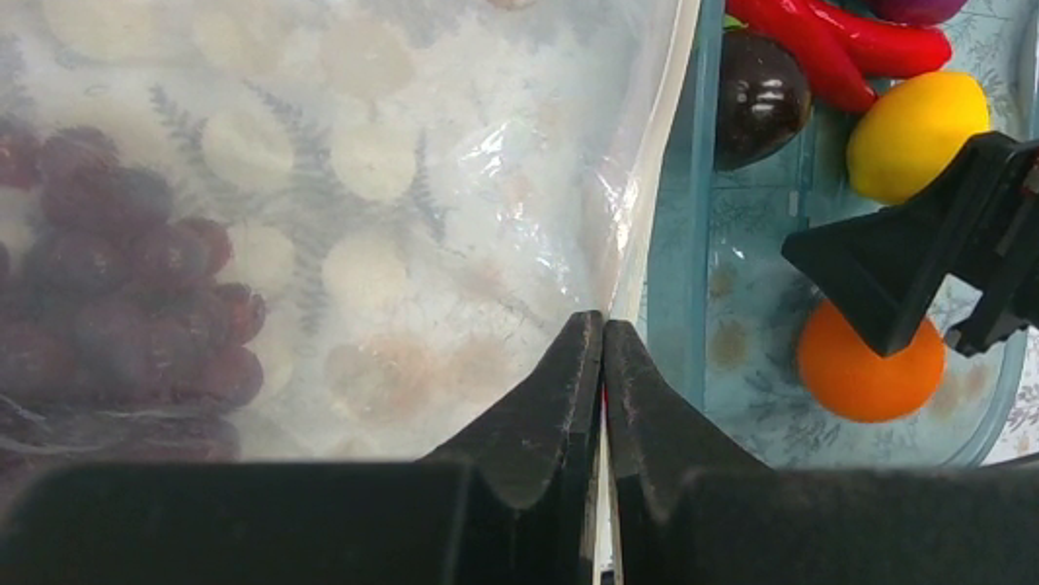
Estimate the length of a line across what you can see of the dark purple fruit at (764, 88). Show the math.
Actual span ≈ 5.2 cm
Edge pixels: (764, 38), (764, 156)
Span in the image = 156 − 38 = 118 px
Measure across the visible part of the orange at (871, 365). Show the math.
Actual span ≈ 7.5 cm
Edge pixels: (798, 353), (940, 378)
Span in the image = √((940 − 798)² + (378 − 353)²) = 144 px
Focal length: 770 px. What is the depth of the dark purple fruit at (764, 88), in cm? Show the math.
Depth = focal length × actual span / span in the image = 770 × 5.2 / 118 = 33.9 cm
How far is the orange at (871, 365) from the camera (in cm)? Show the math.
Depth = focal length × actual span / span in the image = 770 × 7.5 / 144 = 40.1 cm
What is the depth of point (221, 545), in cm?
3.2
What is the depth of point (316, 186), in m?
0.289
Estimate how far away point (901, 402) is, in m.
0.403
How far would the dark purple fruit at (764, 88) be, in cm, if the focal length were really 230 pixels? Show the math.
Depth = focal length × actual span / span in the image = 230 × 5.2 / 118 = 10.1 cm
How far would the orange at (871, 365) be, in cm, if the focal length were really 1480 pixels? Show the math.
Depth = focal length × actual span / span in the image = 1480 × 7.5 / 144 = 77.1 cm
